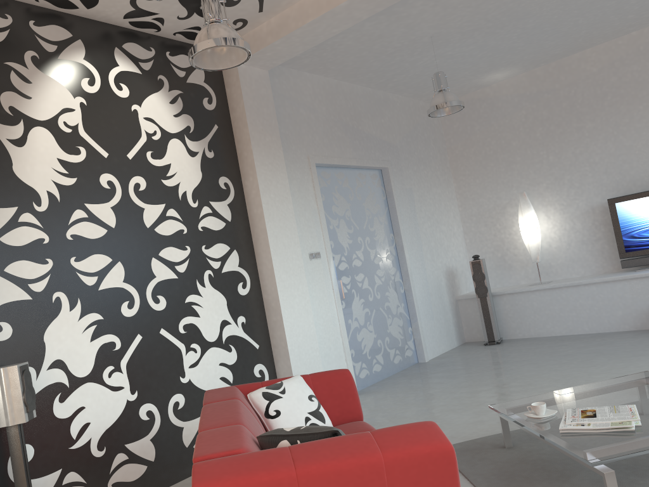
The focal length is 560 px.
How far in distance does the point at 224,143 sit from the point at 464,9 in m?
2.58

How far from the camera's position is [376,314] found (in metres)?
6.51

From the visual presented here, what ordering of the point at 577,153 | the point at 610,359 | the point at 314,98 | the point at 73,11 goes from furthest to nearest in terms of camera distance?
1. the point at 577,153
2. the point at 314,98
3. the point at 610,359
4. the point at 73,11

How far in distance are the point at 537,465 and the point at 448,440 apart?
4.95ft

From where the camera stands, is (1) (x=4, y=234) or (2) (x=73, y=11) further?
(2) (x=73, y=11)

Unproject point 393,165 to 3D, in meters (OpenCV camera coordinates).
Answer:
(0.89, -1.00, 7.22)

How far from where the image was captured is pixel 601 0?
5687 mm

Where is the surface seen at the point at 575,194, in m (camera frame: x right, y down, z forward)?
(3.30, -0.65, 7.39)

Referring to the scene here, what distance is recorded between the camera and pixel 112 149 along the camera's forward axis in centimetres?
417

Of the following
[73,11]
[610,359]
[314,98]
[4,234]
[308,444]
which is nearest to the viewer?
[308,444]

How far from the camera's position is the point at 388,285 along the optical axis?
268 inches

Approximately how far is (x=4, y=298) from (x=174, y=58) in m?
2.44

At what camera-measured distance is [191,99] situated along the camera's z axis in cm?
483

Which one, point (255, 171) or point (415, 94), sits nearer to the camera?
point (255, 171)

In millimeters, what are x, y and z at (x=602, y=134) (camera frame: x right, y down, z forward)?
(3527, -1388, 7134)

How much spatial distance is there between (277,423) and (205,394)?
0.48 m

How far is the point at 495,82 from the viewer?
7876 millimetres

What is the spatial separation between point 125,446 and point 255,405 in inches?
49.5

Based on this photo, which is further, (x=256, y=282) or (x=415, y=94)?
(x=415, y=94)

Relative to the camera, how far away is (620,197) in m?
6.83

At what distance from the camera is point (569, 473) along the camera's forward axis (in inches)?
119

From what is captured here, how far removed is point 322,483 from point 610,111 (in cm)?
675

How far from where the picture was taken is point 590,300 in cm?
680
